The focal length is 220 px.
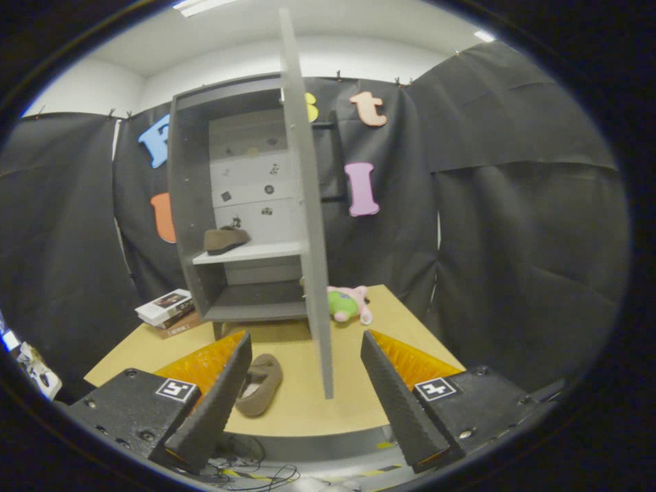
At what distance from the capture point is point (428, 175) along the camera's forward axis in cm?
104.4

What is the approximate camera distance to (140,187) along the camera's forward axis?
82.2cm

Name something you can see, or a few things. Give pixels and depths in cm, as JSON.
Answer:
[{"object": "tabletop", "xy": [296, 410], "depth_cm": 34.3}]

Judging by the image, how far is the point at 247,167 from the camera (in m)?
0.762

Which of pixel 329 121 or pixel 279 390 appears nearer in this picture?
pixel 279 390

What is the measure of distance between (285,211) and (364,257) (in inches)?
20.28

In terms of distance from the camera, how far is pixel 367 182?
1.035 metres

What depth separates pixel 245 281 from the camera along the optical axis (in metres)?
0.837

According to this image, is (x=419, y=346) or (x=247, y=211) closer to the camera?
(x=419, y=346)

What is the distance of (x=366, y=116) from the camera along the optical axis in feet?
3.153

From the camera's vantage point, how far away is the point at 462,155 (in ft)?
2.522

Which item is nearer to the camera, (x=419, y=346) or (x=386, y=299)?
(x=419, y=346)

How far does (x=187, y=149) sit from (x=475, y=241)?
1.225 meters

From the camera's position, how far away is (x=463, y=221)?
35.19 inches

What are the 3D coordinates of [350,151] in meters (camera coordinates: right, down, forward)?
(0.122, -0.538, 0.999)

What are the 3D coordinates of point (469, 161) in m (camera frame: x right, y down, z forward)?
(0.635, -0.418, 0.741)

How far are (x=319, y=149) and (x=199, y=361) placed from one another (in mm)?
1089

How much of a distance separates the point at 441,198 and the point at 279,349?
1.067 m
